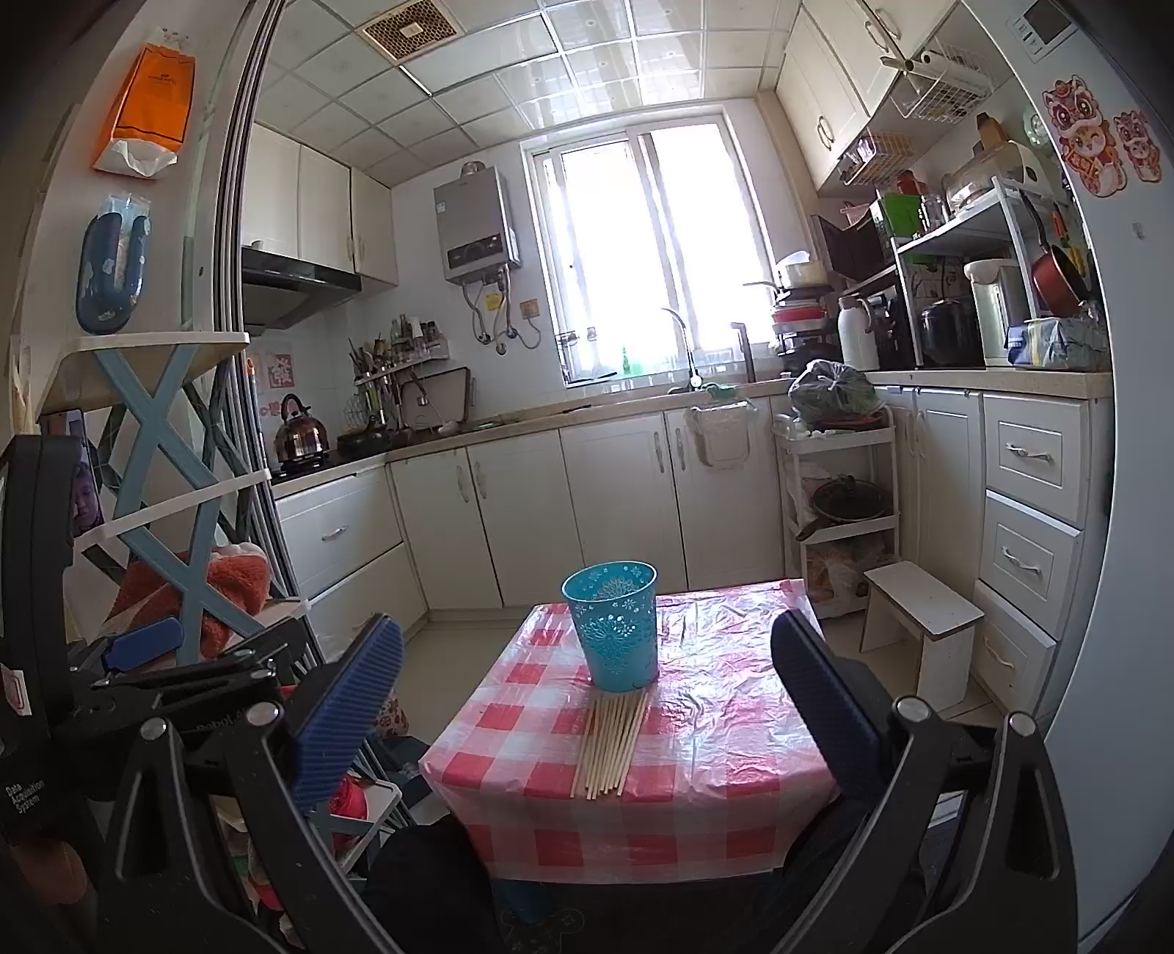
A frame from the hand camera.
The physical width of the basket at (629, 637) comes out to 11 centimetres.
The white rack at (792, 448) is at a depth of 121 centimetres.
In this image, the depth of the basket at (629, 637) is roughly 57 centimetres.
